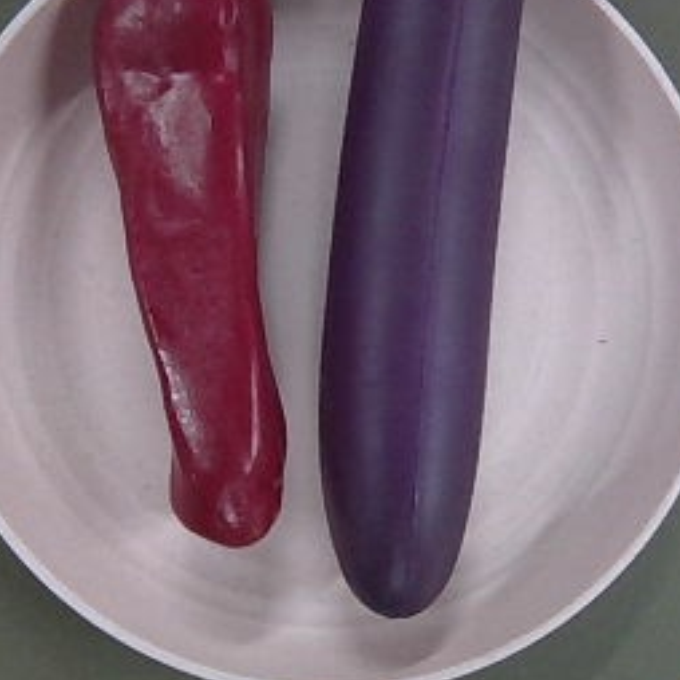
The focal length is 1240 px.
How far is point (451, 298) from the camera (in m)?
0.290
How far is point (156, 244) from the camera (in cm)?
28.6
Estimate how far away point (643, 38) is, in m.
0.343
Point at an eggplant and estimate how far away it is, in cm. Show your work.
Pixel: (421, 167)
Edges: (340, 155), (502, 174)
Apparent size = sqrt((502 - 340)^2 + (174 - 155)^2) = 163 px
Physical size ≈ 3.9 cm
Depth = focal length * physical size / apparent size = 1240 * 3.9 / 163 = 29.7 cm
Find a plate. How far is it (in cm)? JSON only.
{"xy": [611, 252], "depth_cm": 33.0}
